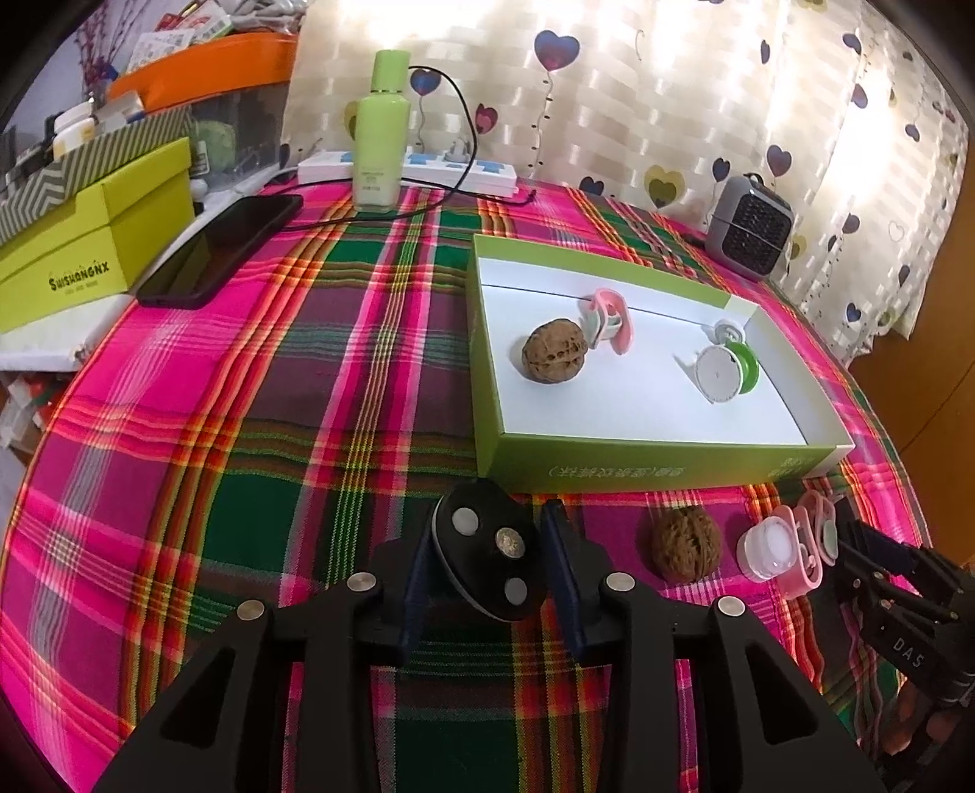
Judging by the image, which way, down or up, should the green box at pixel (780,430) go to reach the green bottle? Up
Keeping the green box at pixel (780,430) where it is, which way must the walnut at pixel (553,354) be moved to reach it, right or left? Right
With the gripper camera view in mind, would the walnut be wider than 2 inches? No
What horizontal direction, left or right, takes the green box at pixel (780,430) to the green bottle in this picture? Left
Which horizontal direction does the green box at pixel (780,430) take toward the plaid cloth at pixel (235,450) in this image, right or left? Left
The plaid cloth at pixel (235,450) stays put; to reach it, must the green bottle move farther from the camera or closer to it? Closer
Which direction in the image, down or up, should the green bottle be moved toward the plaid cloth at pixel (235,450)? Down
